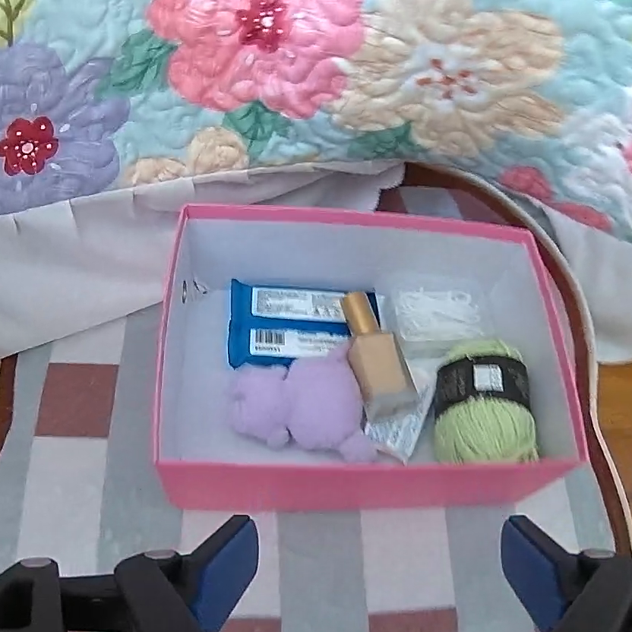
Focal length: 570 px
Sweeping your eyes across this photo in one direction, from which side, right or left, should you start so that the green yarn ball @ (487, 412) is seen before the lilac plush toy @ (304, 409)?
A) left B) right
B) right
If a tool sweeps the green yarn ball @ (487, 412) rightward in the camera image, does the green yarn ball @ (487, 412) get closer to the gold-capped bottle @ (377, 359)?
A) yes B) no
B) no
